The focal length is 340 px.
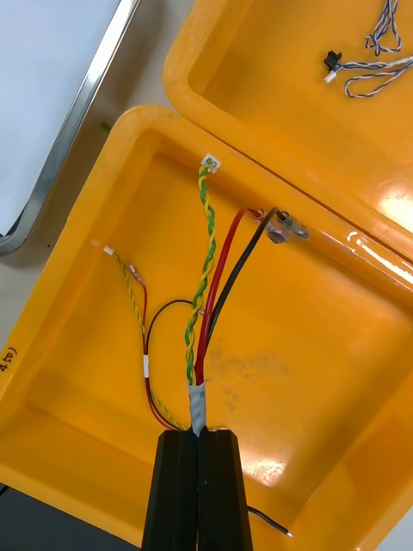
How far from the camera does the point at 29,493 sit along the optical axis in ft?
0.887

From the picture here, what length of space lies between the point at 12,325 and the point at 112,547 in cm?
25.4

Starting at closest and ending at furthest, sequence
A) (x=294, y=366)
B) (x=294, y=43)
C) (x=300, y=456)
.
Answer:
(x=294, y=43) → (x=294, y=366) → (x=300, y=456)

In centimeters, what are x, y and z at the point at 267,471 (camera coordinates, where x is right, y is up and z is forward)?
(6.9, -19.8, 33.9)

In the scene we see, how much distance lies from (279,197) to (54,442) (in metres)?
0.285

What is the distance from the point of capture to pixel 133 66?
262 millimetres

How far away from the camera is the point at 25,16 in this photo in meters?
0.251

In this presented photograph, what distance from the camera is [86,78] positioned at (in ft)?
0.772

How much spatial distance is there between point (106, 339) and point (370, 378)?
0.249 meters

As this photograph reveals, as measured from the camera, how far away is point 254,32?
25.4 centimetres

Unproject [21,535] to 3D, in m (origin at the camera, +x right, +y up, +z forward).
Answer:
(-0.188, -0.275, 0.354)

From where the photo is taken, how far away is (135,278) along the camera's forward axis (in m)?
0.293

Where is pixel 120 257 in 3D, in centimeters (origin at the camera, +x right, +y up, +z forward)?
(-6.7, 1.5, 29.1)

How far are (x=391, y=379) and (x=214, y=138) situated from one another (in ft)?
0.896

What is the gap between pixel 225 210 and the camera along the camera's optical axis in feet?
0.930

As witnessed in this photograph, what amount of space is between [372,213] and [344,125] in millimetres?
92

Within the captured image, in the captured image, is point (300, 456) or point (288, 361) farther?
point (300, 456)

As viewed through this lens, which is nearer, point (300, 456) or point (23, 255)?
point (23, 255)

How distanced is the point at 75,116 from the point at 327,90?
19.2 centimetres

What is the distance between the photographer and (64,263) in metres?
0.229

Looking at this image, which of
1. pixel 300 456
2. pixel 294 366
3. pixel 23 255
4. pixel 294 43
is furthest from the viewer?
pixel 300 456

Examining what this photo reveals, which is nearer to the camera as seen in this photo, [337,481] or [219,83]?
[219,83]

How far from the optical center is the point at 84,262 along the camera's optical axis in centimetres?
26.3
